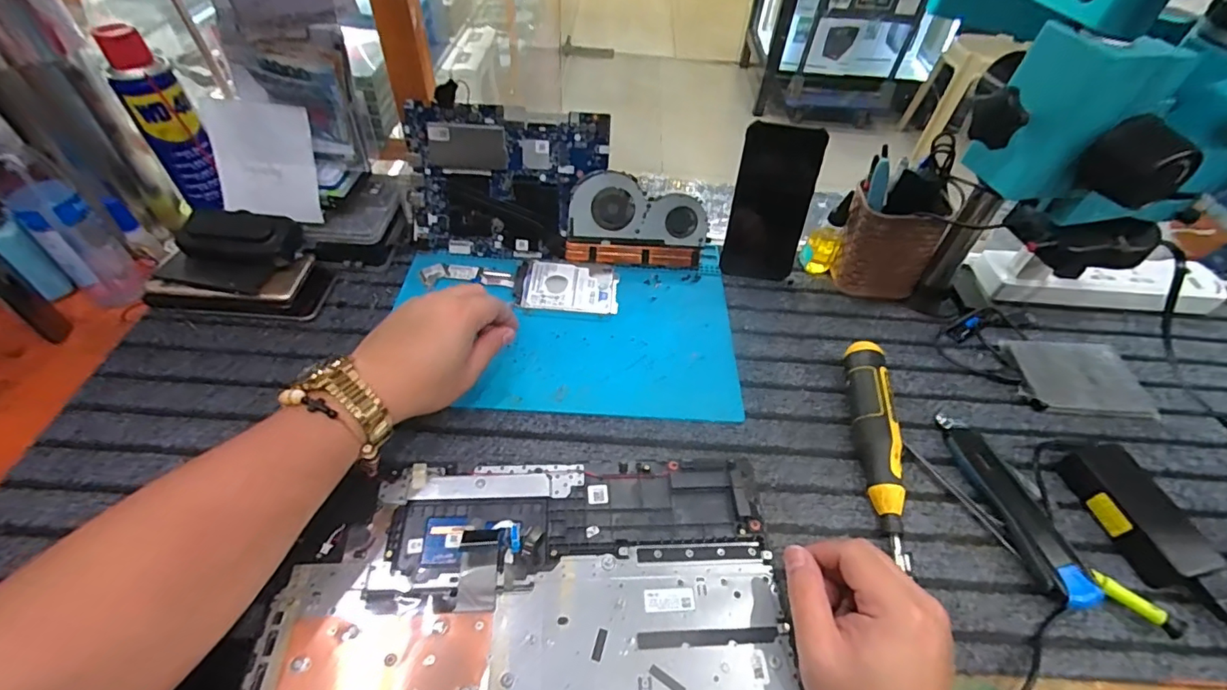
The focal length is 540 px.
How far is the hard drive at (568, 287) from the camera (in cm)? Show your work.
Opposite edges: (518, 284), (616, 291)
Physical span parallel to the image plane ~ 10.6 cm
Apparent span = sqrt((616 - 518)**2 + (291 - 284)**2) = 98 px
Depth = focal length * physical span / apparent span = 540 * 10.6 / 98 = 58.4 cm
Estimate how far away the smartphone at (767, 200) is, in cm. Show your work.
Opposite edges: (790, 125), (759, 279)
Physical span parallel to the image plane ~ 17.0 cm
Apparent span = sqrt((790 - 759)**2 + (279 - 125)**2) = 157 px
Depth = focal length * physical span / apparent span = 540 * 17.0 / 157 = 58.5 cm
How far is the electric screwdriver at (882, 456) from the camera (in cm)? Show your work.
Opposite edges: (857, 341), (905, 571)
Physical span parallel to the image plane ~ 20.1 cm
Apparent span = sqrt((905 - 857)**2 + (571 - 341)**2) = 235 px
Depth = focal length * physical span / apparent span = 540 * 20.1 / 235 = 46.2 cm
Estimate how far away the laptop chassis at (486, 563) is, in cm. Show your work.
Opposite edges: (270, 605), (783, 601)
Physical span parallel to the image plane ~ 35.1 cm
Apparent span = sqrt((783 - 270)**2 + (605 - 601)**2) = 513 px
Depth = focal length * physical span / apparent span = 540 * 35.1 / 513 = 36.9 cm
